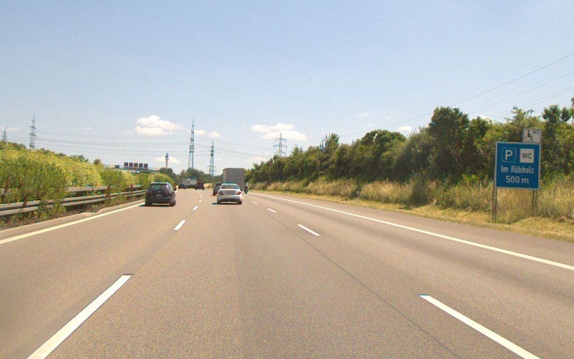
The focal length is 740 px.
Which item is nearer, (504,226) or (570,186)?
(504,226)

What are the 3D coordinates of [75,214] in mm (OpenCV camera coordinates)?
(-8630, 1360, 30056)

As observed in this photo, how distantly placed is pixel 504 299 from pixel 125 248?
9.47 m

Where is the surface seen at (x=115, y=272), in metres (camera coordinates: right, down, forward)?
(-2.92, 1.51, 12.57)

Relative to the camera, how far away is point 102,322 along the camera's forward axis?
8123 mm

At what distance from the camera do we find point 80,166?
112 ft

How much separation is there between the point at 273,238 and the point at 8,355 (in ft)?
48.1

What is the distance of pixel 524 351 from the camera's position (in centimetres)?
712

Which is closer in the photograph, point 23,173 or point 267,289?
point 267,289

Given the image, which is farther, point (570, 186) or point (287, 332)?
point (570, 186)

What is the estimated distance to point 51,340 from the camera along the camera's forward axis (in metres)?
7.00

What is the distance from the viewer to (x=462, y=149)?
54.7 metres

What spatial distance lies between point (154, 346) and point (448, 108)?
155 feet

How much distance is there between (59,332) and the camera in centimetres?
750

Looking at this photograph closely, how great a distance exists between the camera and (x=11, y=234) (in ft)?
66.0

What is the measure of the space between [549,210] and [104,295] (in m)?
26.2

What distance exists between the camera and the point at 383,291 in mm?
10818

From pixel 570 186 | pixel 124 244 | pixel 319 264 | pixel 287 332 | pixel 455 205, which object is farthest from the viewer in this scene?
pixel 455 205

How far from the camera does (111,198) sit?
41536mm

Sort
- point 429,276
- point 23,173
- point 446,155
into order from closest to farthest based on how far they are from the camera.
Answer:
point 429,276 → point 23,173 → point 446,155

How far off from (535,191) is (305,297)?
27809 millimetres

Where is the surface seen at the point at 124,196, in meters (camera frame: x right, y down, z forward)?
(-10.23, 1.03, 46.41)

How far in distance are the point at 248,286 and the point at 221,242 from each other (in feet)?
26.5
